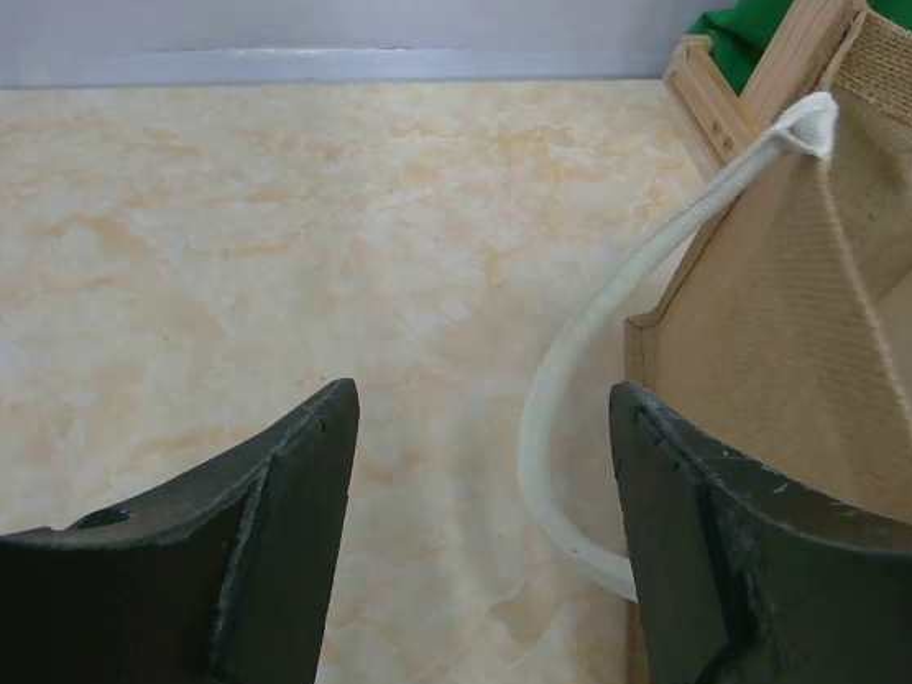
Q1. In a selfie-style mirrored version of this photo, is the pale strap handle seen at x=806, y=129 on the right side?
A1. No

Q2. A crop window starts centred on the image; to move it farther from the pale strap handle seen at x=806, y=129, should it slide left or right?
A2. Left

